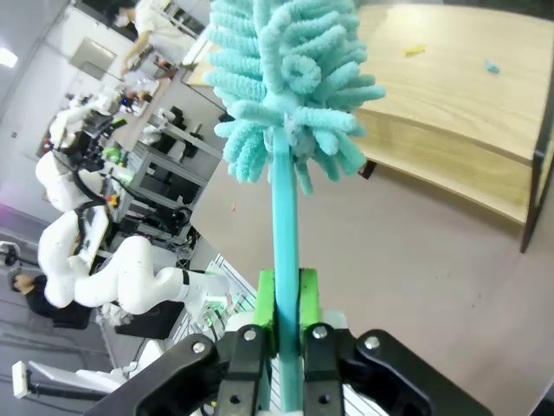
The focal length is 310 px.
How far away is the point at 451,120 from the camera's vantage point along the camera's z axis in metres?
0.28

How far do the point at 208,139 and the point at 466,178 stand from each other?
2.71 metres

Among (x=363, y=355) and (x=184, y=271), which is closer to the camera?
(x=363, y=355)

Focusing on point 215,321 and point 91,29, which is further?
point 91,29

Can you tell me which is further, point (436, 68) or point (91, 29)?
point (91, 29)

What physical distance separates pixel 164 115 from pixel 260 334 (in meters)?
3.76

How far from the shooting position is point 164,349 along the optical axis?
7.815 feet

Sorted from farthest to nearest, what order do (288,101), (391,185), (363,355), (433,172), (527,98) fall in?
1. (391,185)
2. (433,172)
3. (527,98)
4. (288,101)
5. (363,355)

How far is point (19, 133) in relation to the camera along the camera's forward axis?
13.900 ft

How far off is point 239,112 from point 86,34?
627.5cm

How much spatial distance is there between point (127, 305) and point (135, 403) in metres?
0.87

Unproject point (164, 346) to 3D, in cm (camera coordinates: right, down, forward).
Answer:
(-96.6, 112.5, 239.0)

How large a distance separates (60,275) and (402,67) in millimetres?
1105

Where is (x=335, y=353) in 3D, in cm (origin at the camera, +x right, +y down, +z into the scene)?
(1.8, 4.3, 8.9)

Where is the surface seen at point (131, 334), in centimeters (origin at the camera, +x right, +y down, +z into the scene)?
(-113.6, 93.7, 212.6)

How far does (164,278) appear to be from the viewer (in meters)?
0.93

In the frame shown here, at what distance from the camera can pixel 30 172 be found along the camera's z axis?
455.6cm

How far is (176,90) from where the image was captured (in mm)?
4055

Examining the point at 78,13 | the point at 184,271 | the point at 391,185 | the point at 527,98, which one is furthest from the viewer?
the point at 78,13

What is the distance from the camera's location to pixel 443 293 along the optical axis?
52.1cm

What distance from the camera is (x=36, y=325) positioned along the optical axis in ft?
9.37

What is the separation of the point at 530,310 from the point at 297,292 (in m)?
0.53

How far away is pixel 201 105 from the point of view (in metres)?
3.27
